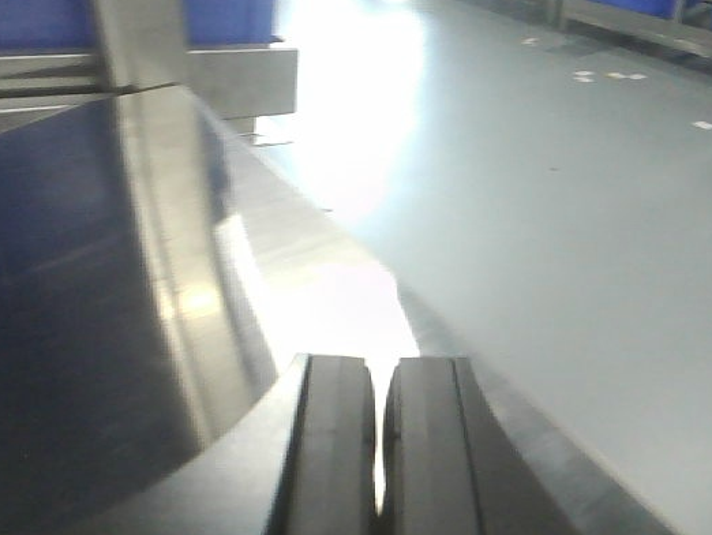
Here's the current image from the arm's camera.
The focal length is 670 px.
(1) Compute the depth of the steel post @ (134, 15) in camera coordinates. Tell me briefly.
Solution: The steel post @ (134, 15) is at a depth of 56 centimetres.
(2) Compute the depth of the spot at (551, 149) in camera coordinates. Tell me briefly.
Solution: The spot at (551, 149) is at a depth of 220 centimetres.
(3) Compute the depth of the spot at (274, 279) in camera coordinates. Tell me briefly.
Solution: The spot at (274, 279) is at a depth of 36 centimetres.
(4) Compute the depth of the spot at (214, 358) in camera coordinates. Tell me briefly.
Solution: The spot at (214, 358) is at a depth of 32 centimetres.
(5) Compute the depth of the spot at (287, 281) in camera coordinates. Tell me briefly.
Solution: The spot at (287, 281) is at a depth of 36 centimetres.
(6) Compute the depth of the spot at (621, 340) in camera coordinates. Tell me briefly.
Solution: The spot at (621, 340) is at a depth of 140 centimetres.
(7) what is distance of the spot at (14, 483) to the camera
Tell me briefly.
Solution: The spot at (14, 483) has a depth from the camera of 26 centimetres.
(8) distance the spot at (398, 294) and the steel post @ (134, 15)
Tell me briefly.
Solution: A string stretched from the spot at (398, 294) to the steel post @ (134, 15) would measure 37 centimetres.
